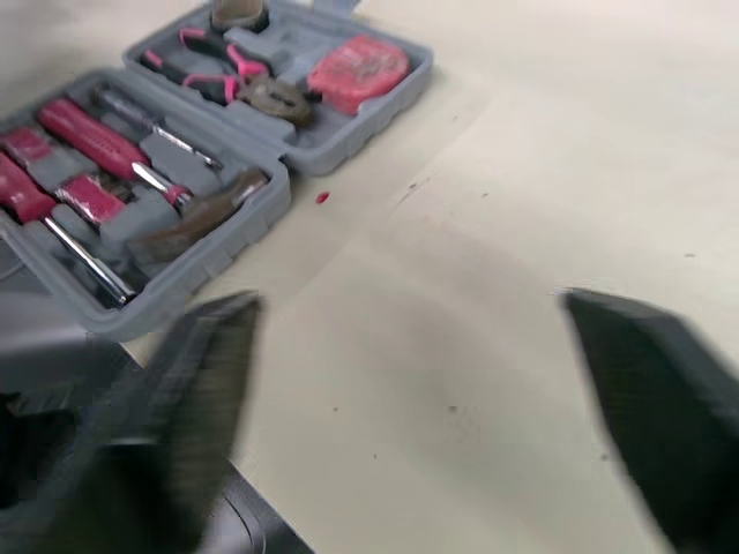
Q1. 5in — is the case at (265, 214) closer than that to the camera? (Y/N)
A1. N

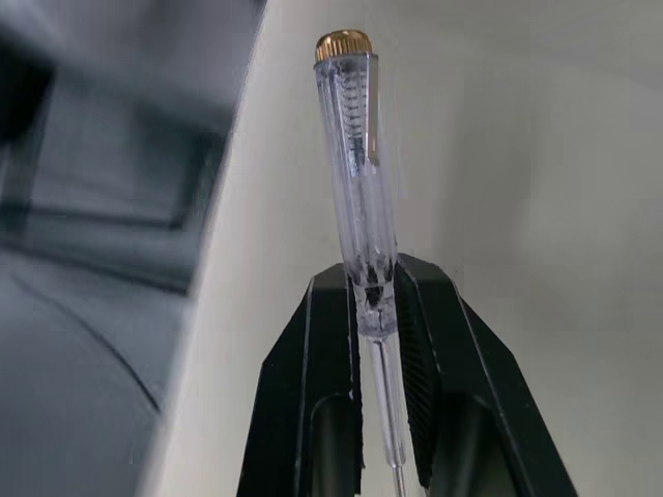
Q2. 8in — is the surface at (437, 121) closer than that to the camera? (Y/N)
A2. Y

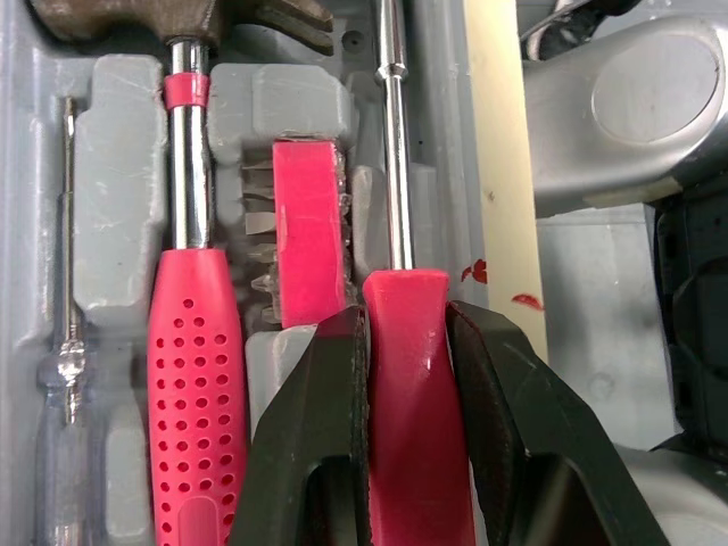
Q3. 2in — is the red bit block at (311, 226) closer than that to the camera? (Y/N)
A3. N

